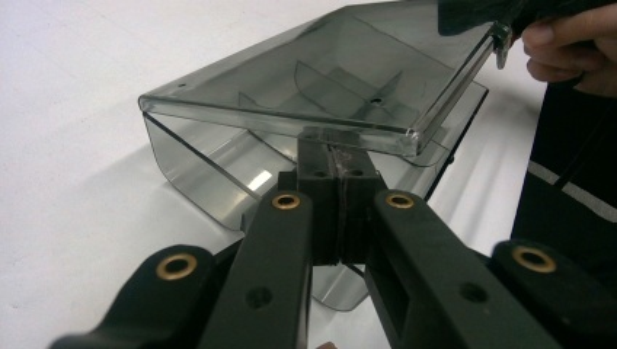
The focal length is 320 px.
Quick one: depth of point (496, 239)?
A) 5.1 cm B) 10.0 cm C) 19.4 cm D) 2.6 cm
C
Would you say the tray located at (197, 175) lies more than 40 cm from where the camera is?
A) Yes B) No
B
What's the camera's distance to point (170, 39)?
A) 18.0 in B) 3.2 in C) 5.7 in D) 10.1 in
D
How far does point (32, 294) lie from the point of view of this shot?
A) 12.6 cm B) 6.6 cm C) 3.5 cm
A
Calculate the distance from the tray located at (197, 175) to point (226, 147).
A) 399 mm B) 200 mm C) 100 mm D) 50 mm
D
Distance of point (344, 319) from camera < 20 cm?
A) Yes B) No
A
